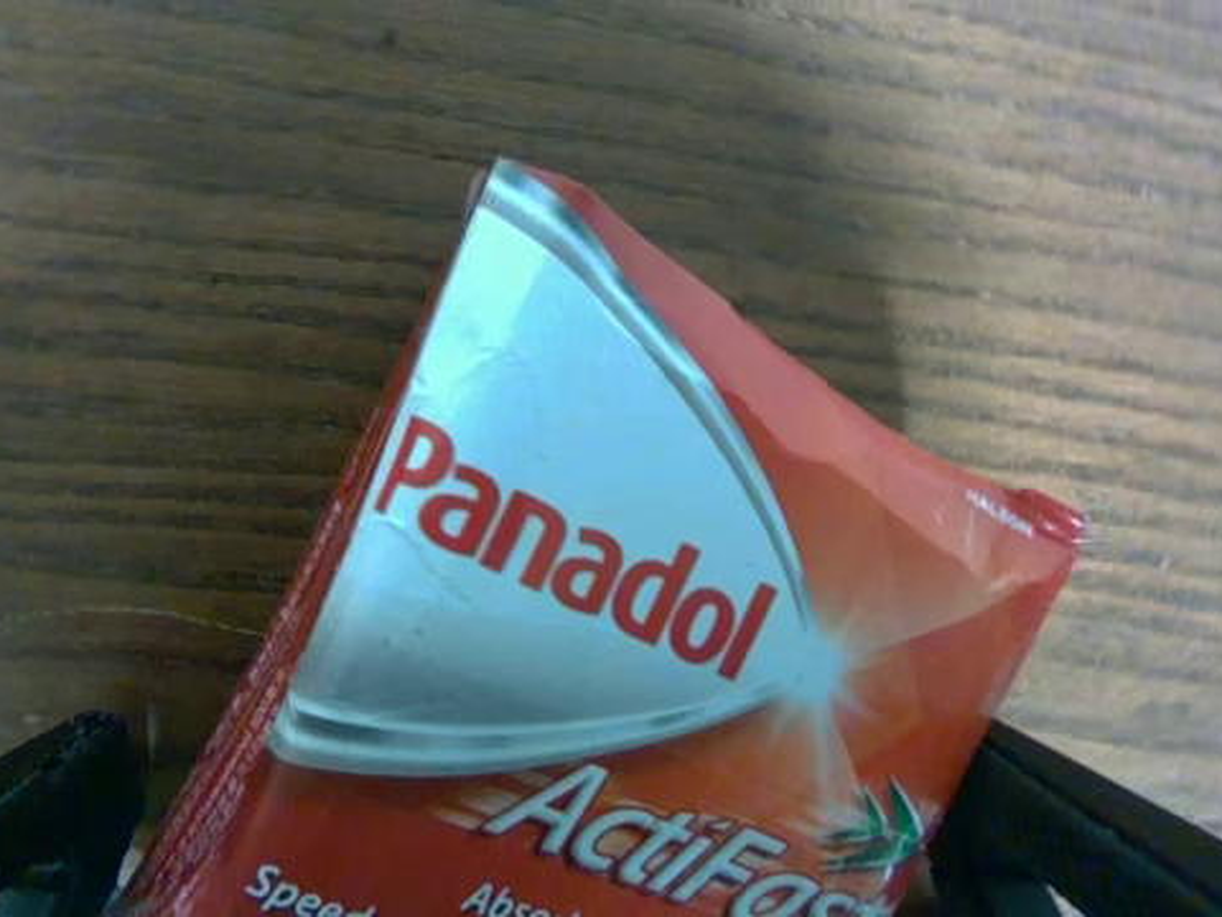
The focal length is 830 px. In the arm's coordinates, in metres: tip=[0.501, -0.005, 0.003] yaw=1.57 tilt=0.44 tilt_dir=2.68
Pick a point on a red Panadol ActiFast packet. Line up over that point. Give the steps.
Red Panadol ActiFast packet: pixel (663, 612)
Where the gripper would land: (498, 752)
Offset right in the picture ≈ 0.009 m
Offset up in the picture ≈ 0.022 m
Picture right, in the arm's axes = (cos(yaw), sin(yaw)) = (cos(1.57), sin(1.57)) = (0.001, 1.000)
Picture up, in the arm's axes = (-sin(yaw), cos(yaw)) = (-1.000, 0.001)
Move = offset right × picture right + offset up × picture up = 0.009 × (0.001, 1.000) + 0.022 × (-1.000, 0.001) = (-0.022, 0.009) m
Target = tip + move = (0.501, -0.005) + (-0.022, 0.009) = (0.479, 0.004) m
Length of the move = √((-0.022)² + 0.009²) = 0.024 m
Already lined up (within 0.02 m)? 0.024 ≥ 0.02, so no
